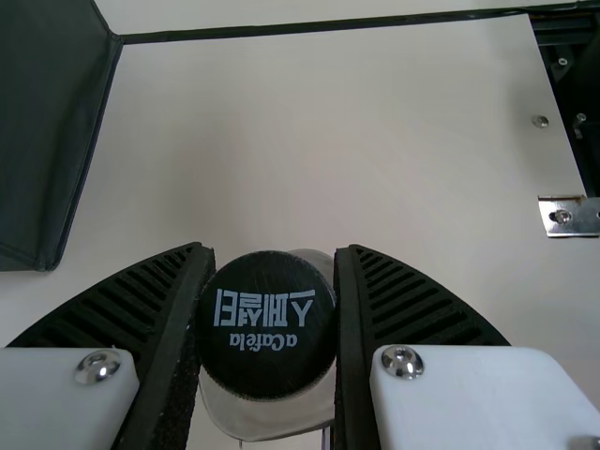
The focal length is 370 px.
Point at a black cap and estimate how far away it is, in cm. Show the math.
Location: (265, 313)
Endpoints: (266, 251), (266, 398)
Size in the image = 398 − 251 = 147 px
True size ≈ 3.8 cm
Distance = focal length × true size ÷ size in the image = 370 × 3.8 ÷ 147 = 9.6 cm
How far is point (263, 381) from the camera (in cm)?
9.1
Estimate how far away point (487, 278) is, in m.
0.28
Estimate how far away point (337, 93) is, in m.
0.37
